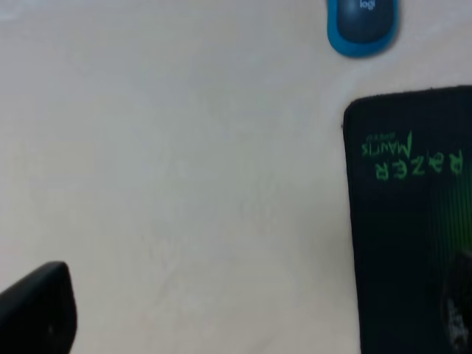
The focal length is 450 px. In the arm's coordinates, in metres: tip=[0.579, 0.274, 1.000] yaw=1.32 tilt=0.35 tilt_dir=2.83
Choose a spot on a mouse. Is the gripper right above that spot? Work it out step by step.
Mouse: pixel (363, 26)
Where the gripper would land: (236, 197)
Offset right in the image ≈ 0.096 m
Offset up in the image ≈ 0.131 m
Image right, in the arm's axes = (cos(yaw), sin(yaw)) = (cos(1.32), sin(1.32)) = (0.248, 0.969)
Image up, in the arm's axes = (-sin(yaw), cos(yaw)) = (-0.969, 0.248)
Move = offset right * image right + offset up * image up = 0.096 * (0.248, 0.969) + 0.131 * (-0.969, 0.248) = (-0.103, 0.126) m
Target = tip + move = (0.579, 0.274) + (-0.103, 0.126) = (0.476, 0.400) m
Length of the move = sqrt((-0.103)^2 + 0.126^2) = 0.163 m
Lined up (within 0.02 m)? 0.163 >= 0.02, so no
